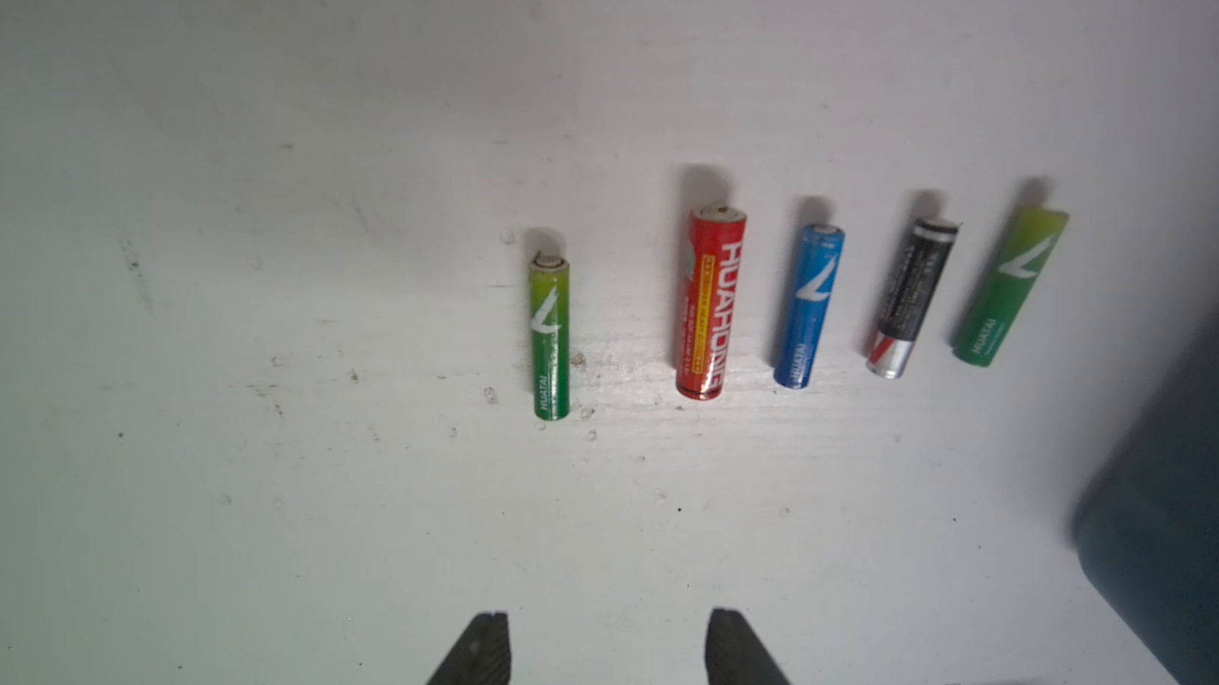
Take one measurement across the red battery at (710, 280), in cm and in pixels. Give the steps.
Physical size ≈ 4.9 cm
Edge pixels: (698, 399), (719, 203)
Size in pixels = √((719 - 698)² + (399 - 203)²) = 197 px
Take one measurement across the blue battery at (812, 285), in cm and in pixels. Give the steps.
Physical size ≈ 4.3 cm
Edge pixels: (792, 387), (825, 224)
Size in pixels = √((825 - 792)² + (387 - 224)²) = 166 px
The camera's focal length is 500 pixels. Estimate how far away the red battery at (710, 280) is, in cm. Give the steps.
Distance = focal length × physical size / size in pixels = 500 × 4.9 / 197 = 12.4 cm
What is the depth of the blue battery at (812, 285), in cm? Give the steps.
Distance = focal length × physical size / size in pixels = 500 × 4.3 / 166 = 13.0 cm
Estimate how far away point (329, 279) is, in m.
0.124
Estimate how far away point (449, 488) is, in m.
0.160
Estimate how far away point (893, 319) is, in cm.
13.9
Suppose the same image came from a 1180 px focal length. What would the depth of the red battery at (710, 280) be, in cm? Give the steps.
Distance = focal length × physical size / size in pixels = 1180 × 4.9 / 197 = 29.4 cm
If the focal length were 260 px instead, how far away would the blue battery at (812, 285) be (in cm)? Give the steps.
Distance = focal length × physical size / size in pixels = 260 × 4.3 / 166 = 6.7 cm
